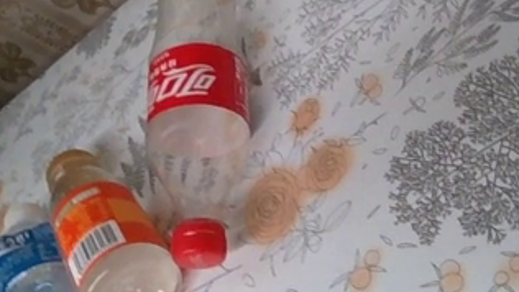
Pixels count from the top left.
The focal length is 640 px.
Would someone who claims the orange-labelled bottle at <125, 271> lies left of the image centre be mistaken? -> no
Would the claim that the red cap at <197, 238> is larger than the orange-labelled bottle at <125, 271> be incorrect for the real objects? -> yes
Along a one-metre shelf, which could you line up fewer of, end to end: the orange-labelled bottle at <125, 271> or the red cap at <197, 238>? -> the orange-labelled bottle
